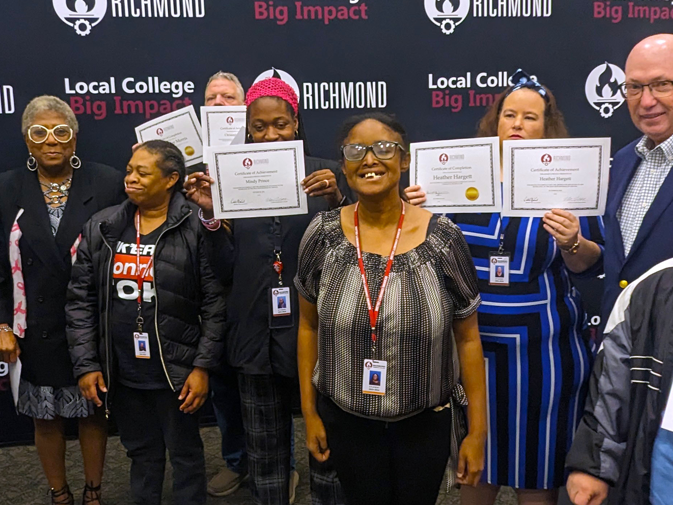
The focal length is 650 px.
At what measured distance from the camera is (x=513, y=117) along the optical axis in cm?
238

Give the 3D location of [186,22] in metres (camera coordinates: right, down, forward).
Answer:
(-0.92, -1.41, 3.92)

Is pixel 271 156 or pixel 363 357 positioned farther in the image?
pixel 271 156

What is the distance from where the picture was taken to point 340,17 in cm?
409

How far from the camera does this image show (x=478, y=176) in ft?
7.26

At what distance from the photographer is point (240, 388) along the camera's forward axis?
273 centimetres

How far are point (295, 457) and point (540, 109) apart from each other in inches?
99.8

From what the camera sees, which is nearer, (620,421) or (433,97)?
(620,421)

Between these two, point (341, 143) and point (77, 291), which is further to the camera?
point (77, 291)

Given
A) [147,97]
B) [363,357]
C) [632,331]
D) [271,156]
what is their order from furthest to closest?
1. [147,97]
2. [271,156]
3. [363,357]
4. [632,331]

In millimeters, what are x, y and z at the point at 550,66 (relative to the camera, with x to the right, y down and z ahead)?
(1430, -1260, 4398)

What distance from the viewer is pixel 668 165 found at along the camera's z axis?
7.16 ft

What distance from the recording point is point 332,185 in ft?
8.29

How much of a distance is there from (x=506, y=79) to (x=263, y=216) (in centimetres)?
262

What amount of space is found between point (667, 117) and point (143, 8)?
9.83ft

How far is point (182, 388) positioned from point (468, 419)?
1.19 meters

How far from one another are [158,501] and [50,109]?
176 cm

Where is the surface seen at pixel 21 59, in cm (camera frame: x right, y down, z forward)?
(-187, -114, 375)

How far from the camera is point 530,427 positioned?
7.97ft

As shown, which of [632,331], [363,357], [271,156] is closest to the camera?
[632,331]

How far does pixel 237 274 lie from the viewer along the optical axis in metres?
2.63

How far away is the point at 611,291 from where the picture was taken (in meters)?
2.31

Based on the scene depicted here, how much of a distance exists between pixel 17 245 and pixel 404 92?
2554mm
